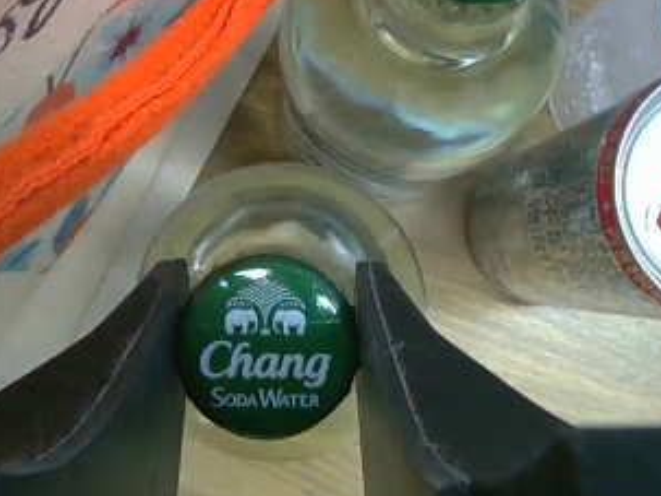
<question>What's the as-the-crow-flies distance from the green-capped bottle at x=275, y=344 to pixel x=570, y=189 (centimetres)? Format: JSON</question>
<answer>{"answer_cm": 9.8}</answer>
<question>What's the range from the camera to pixel x=566, y=414 (centimetres)? Format: JSON</question>
<answer>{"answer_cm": 29.6}</answer>
<question>Could you check which is nearer to the camera, pixel x=387, y=18 or the green-capped bottle at x=275, y=344? Format: JSON</question>
<answer>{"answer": "green-capped bottle at x=275, y=344"}</answer>
<question>If you stretched a string from pixel x=243, y=22 straight to pixel x=391, y=337, how long would it be (centimetres)? Format: JSON</question>
<answer>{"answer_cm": 7.7}</answer>
